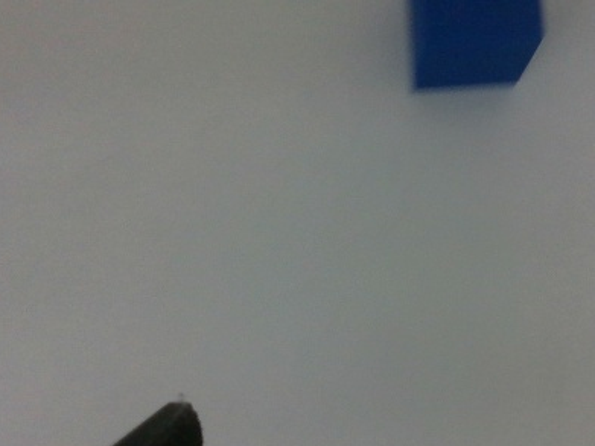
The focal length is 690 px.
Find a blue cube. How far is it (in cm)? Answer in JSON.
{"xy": [475, 35], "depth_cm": 27.3}
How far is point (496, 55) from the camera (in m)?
0.282
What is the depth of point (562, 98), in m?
0.329
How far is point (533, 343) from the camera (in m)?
0.324
